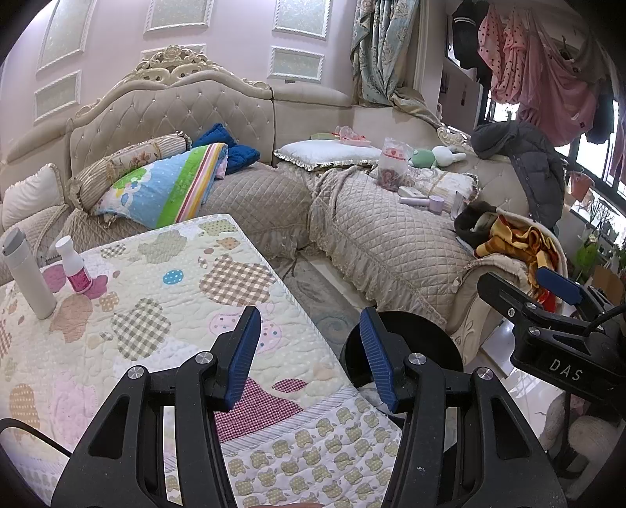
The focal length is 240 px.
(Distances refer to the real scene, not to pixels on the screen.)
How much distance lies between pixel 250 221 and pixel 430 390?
1.112 metres

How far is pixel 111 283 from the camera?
0.340 m

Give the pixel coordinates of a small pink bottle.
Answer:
(74,269)

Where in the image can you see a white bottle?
[27, 273]

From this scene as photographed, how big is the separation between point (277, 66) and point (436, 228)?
1687mm

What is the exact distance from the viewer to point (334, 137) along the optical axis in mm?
1628

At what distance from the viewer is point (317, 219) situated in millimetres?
1231

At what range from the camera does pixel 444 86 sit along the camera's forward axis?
215.9cm

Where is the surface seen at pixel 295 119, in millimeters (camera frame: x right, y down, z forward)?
(-105, -1029, 1620)

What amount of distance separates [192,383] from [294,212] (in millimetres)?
1172

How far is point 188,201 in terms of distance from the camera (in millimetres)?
913

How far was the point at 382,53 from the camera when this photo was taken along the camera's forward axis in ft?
4.058

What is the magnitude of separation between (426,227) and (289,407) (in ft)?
2.626

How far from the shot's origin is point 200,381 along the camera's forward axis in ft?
0.211

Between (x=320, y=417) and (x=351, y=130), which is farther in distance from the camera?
(x=351, y=130)

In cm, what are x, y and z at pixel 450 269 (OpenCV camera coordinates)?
(45.9, 4.4, 68.9)

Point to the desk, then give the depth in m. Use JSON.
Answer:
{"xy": [156, 312], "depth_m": 0.313}

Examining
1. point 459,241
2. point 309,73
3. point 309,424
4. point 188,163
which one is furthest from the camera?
point 309,73

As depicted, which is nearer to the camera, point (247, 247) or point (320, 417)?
point (320, 417)

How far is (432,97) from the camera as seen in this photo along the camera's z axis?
1.458 metres
